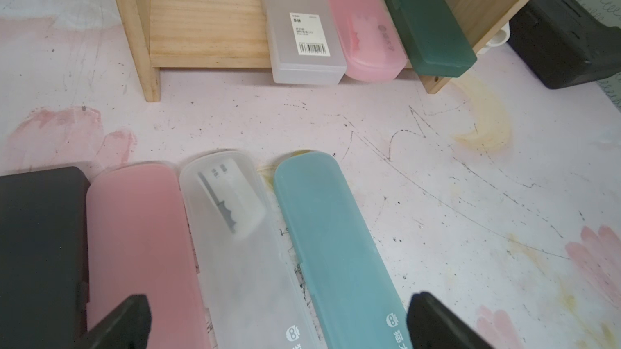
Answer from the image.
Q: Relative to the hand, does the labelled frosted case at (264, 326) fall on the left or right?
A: Left
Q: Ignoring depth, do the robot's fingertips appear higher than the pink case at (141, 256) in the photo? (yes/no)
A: No
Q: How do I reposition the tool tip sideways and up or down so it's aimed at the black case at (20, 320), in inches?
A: Left by 6.8 inches; down by 3.5 inches
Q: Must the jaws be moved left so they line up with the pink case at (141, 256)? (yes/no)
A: Yes
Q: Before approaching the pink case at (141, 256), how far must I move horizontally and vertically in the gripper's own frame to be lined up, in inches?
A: Left by 4.4 inches; down by 3.2 inches
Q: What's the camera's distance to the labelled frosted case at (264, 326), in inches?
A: 8.8 inches
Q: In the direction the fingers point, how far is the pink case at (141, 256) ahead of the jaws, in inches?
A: 4.0 inches
